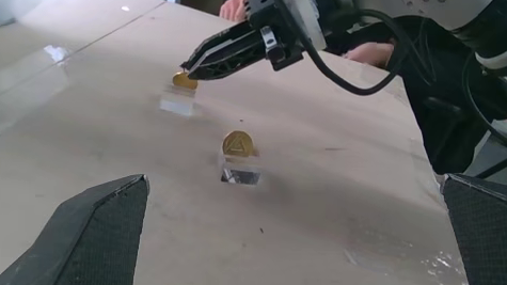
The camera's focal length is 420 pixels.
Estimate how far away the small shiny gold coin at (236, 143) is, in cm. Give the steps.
Actual size ≈ 2.3 cm
Edge pixels: (223, 143), (252, 143)
Size in the image = 252 - 223 = 29 px
Depth = focal length · actual size / size in the image = 420 · 2.3 / 29 = 33.3 cm
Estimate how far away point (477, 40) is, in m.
0.318
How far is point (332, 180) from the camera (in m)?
0.344
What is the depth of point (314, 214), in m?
0.303
